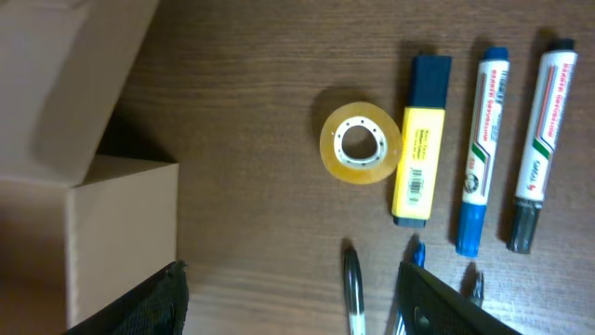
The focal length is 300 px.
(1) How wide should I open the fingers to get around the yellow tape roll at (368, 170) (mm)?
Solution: 55 mm
